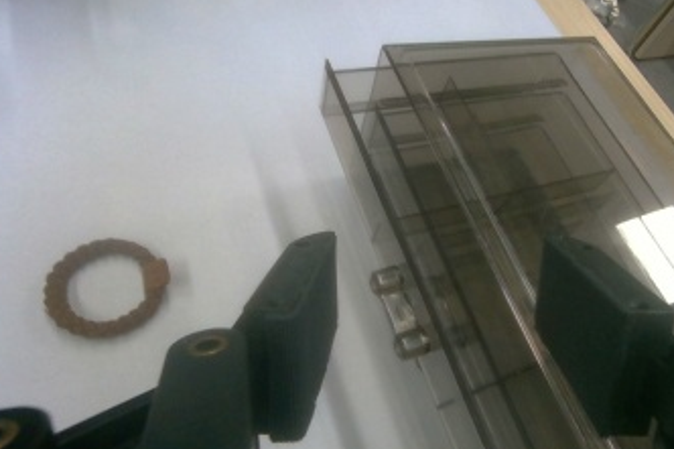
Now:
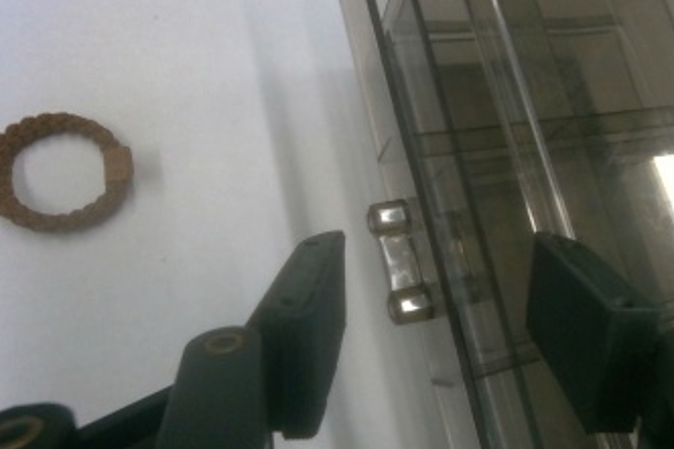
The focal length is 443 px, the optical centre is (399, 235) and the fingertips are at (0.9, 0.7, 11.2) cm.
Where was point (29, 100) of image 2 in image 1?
[80, 232]
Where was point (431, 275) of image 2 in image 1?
[425, 319]
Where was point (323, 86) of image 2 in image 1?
[316, 194]
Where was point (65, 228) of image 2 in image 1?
[114, 332]
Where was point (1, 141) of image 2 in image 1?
[60, 267]
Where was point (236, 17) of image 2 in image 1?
[241, 150]
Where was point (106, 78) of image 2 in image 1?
[141, 207]
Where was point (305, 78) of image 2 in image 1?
[301, 190]
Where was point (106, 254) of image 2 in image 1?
[147, 351]
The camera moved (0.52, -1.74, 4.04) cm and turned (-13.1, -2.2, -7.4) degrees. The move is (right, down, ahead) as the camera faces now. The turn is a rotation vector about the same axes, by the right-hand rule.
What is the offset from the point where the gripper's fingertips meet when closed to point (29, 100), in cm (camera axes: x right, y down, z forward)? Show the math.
Match in image 1: (80, 232)
Lens distortion: small
Without the rotation = (80, 232) rotated by (13.1, 2.2, 7.4) degrees = (103, 89)
Disparity in x = 103 - 29 = 74 px
Pixels from centre = 103 - 399 = -296 px
Depth = (focal length × move right - pixels from centre × move ahead) / disparity = (443 × 0.52 - (-296) × 4.04) / 74 = (230.36 - (-1195.84)) / 74 = 1426.2 / 74 = 19.3 cm
Right of the camera ≈ -16.3 cm
Down from the camera ≈ -6.0 cm
From the fingertips = (right, down, depth) - fingertips = (-16.3, -6.0, 19.3) - (0.9, 0.7, 11.2) = (-17.2, -6.7, 8.1) cm
Would closing now pinch that exact spot? no
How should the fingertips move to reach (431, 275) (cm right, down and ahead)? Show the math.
Match in image 1: (425, 319)
Lens distortion: small
Without the rotation = (425, 319) rotated by (13.1, 2.2, 7.4) degrees = (437, 221)
Disparity in y = 221 - 275 = -54 px
Pixels from centre = 221 - 235 = -14 px
Depth = (focal length × move down - pixels from centre × move ahead) / disparity = (443 × (-1.74) - (-14) × 4.04) / (-54) = (-770.82 - (-56.56)) / (-54) = -714.26 / (-54) = 13.2 cm
Right of the camera = (x - centre x) × depth / focal length = (431 - 399) × 13.2 / 443 = 1.0 cm
Down from the camera = (y - centre y) × depth / focal length = (275 - 235) × 13.2 / 443 = 1.2 cm
From the fingertips = (right, down, depth) - fingertips = (1.0, 1.2, 13.2) - (0.9, 0.7, 11.2) = (0.1, 0.5, 2.0) cm
Would closing now pinch that exact spot? no
